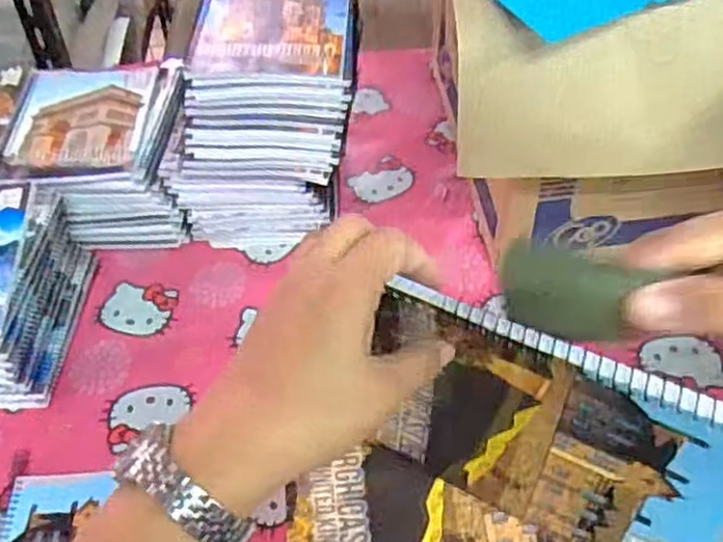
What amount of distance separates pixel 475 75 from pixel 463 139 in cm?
5.2

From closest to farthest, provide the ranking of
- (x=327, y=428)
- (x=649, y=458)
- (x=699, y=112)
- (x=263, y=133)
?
1. (x=327, y=428)
2. (x=649, y=458)
3. (x=699, y=112)
4. (x=263, y=133)

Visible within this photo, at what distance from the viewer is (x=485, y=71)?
0.606 meters

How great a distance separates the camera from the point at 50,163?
801 millimetres

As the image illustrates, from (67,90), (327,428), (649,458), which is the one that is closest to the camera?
(327,428)

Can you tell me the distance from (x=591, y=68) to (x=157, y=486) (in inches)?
19.14

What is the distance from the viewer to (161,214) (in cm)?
82.8

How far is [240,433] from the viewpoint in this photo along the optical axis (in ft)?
0.923

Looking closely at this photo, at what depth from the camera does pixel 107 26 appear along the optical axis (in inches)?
51.76

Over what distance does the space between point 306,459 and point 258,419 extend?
0.026 m

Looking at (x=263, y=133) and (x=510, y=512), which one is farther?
(x=263, y=133)

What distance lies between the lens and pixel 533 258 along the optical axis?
0.298 m

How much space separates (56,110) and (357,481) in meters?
0.621

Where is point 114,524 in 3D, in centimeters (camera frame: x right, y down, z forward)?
(-9.1, 9.4, 27.1)

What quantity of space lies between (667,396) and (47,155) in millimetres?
711

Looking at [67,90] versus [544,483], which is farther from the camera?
[67,90]

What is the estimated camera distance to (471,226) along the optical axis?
86.5cm

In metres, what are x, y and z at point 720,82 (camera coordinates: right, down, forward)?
(0.292, -0.153, 0.620)

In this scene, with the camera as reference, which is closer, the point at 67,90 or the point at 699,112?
the point at 699,112

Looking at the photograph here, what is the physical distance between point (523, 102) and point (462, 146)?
0.195 feet

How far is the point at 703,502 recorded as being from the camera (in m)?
0.333

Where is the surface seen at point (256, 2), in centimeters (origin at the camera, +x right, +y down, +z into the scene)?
(-10.7, -27.1, 77.4)

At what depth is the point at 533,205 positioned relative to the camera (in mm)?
733
